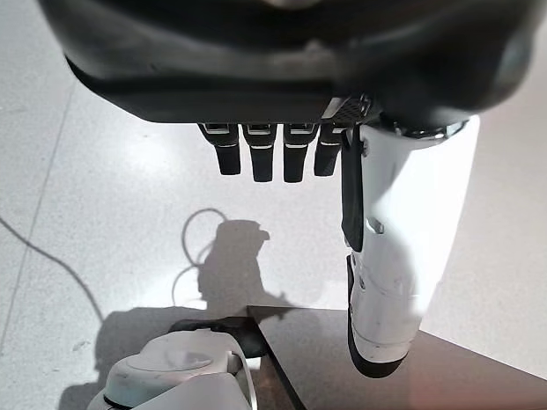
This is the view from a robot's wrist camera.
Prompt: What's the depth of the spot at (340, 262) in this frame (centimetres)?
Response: 56.7 cm

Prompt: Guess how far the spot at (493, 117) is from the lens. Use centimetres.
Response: 75.4 cm

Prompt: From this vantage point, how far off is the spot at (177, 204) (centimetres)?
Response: 53.8 cm

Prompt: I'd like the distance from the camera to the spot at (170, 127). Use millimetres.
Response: 579 mm

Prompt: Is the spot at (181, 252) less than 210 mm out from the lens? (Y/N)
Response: N

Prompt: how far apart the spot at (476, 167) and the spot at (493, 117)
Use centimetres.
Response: 17.7 cm

